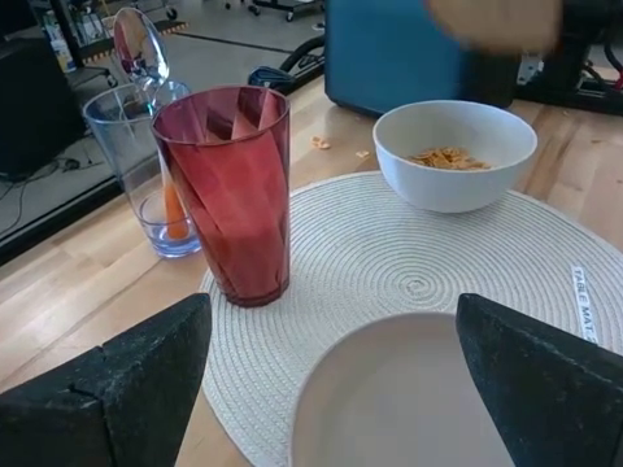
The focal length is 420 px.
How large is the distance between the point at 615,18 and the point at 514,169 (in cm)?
33.2

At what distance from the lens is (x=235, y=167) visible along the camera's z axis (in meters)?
0.250

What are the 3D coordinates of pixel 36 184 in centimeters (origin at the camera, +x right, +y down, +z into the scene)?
(-147.3, -26.1, 218.7)

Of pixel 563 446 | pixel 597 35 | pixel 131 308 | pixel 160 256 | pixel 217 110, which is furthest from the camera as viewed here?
pixel 597 35

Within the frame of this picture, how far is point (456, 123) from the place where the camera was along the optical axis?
462 mm

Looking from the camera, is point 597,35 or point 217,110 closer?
point 217,110

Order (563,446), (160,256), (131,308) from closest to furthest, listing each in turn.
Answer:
(563,446), (131,308), (160,256)

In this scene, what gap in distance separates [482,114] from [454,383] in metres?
0.290

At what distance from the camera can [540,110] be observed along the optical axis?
0.590 meters

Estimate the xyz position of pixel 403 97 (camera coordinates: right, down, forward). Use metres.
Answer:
(0.114, -0.169, 0.530)

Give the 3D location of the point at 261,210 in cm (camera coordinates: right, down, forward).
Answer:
(-3.4, -1.5, 28.0)

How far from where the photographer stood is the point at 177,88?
350 mm

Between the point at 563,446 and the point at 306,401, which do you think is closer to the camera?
the point at 563,446

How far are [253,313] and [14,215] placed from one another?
2152mm

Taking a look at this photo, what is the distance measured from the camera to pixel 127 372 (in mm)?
64

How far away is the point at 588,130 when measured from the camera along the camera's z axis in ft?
1.772

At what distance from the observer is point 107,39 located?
3.539 m

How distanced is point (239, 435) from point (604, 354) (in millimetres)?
238

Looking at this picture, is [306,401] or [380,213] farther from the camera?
[380,213]

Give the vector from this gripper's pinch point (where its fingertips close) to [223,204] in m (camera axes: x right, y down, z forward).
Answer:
(-0.062, -0.039, 0.158)

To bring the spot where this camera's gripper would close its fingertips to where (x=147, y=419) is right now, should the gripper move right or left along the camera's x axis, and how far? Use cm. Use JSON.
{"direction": "left", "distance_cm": 3.4}

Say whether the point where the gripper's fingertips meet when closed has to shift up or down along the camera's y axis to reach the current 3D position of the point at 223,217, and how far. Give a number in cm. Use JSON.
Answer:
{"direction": "up", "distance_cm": 3.1}

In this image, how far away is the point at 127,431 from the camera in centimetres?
6.4

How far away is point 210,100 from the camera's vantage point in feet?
0.980

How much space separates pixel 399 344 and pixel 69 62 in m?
3.990

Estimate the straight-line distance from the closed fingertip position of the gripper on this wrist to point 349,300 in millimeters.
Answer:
238

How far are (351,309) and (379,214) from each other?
0.413 ft
